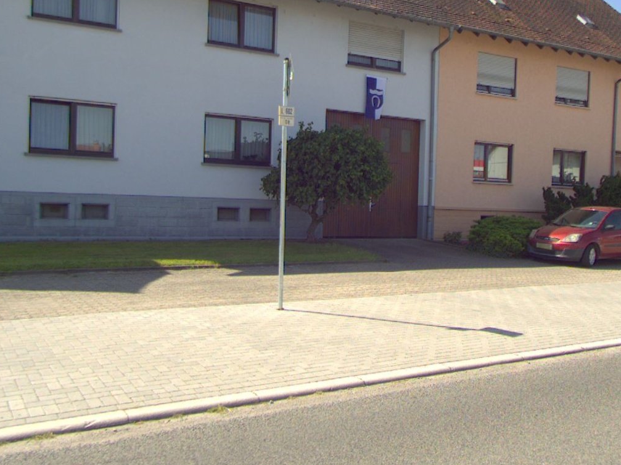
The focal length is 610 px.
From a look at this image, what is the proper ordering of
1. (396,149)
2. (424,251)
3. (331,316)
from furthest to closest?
1. (396,149)
2. (424,251)
3. (331,316)

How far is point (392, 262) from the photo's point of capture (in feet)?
43.5

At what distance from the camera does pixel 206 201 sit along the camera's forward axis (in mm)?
16064

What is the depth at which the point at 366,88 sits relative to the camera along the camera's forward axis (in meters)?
18.1

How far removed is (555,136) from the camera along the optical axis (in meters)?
21.8

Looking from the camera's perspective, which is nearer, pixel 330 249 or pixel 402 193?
pixel 330 249

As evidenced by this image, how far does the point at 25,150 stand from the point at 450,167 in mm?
12516

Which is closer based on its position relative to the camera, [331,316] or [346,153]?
[331,316]

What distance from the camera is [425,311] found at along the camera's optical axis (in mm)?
8199

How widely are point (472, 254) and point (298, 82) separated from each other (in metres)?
6.63

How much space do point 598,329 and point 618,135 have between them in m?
18.6

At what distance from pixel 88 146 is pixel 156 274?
6.27 meters

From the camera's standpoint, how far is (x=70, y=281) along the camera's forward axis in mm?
9209

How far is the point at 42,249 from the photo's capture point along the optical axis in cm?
1199

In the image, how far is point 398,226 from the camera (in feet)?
63.5

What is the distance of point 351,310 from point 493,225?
389 inches

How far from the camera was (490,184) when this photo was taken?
67.3 feet

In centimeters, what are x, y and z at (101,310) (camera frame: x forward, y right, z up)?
(735, -252, -90)

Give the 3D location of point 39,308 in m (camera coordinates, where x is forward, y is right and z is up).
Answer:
(7.35, -3.26, -0.88)

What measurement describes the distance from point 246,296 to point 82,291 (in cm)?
230

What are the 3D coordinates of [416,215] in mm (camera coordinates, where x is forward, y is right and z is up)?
(19371, 3397, 518)

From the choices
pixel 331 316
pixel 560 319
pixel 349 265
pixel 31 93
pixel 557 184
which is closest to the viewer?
pixel 331 316

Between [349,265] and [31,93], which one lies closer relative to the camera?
[349,265]
